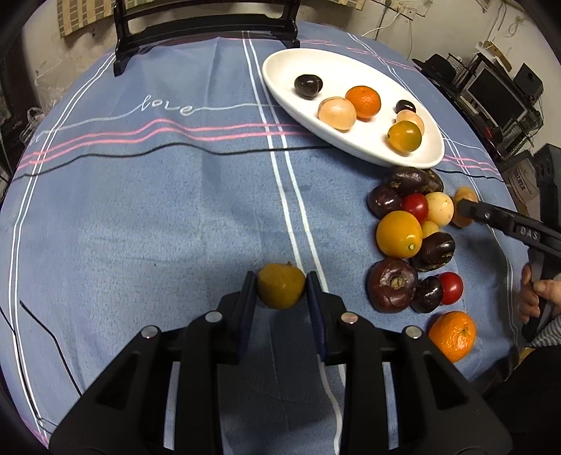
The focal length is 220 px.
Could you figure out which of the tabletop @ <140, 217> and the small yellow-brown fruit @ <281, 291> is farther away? The tabletop.
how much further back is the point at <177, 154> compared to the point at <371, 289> 2.3cm.
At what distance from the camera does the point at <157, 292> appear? 12.0cm.
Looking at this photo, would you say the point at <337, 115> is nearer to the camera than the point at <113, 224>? Nope.
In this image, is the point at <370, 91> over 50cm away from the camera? Nope.
